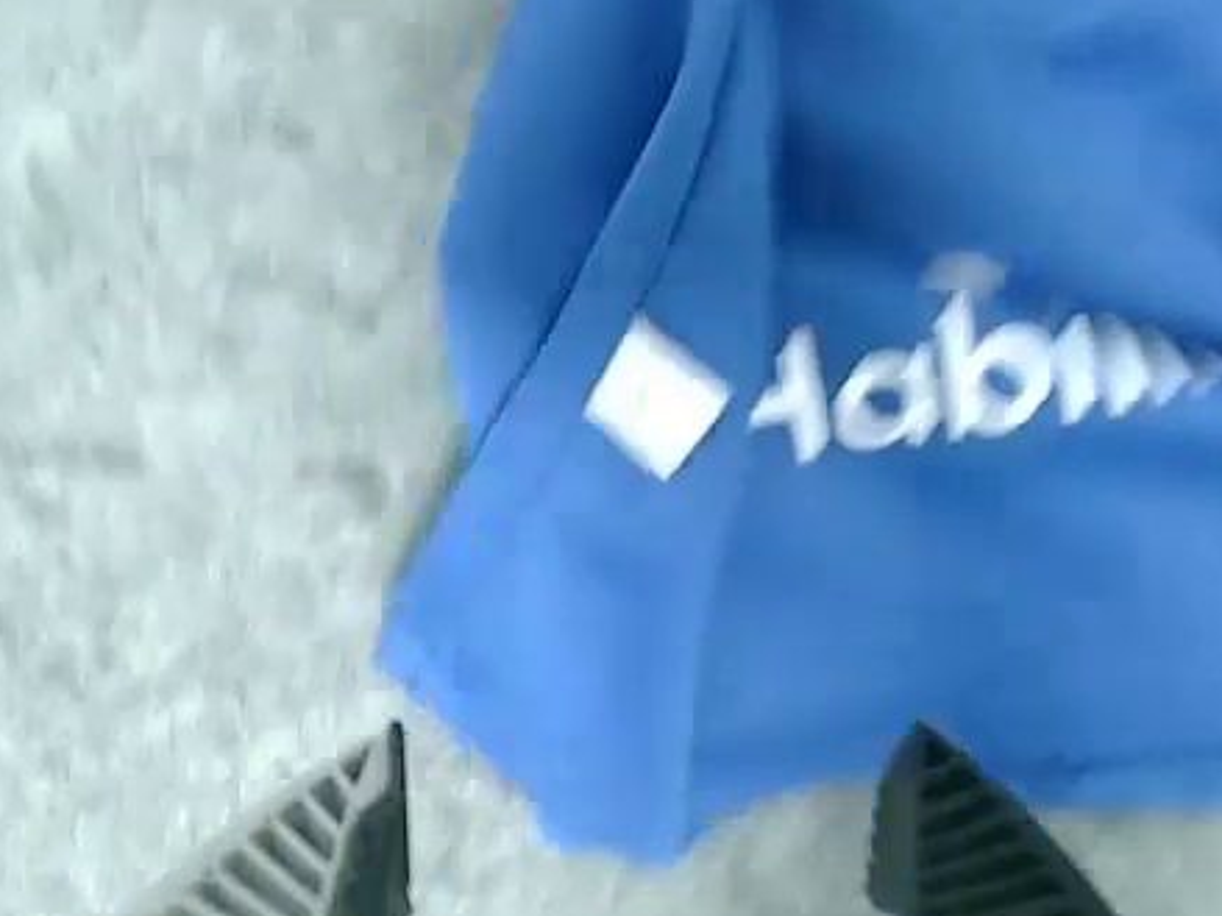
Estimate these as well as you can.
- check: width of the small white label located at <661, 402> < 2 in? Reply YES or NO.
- YES
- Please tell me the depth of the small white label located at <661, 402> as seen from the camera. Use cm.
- 22.2 cm
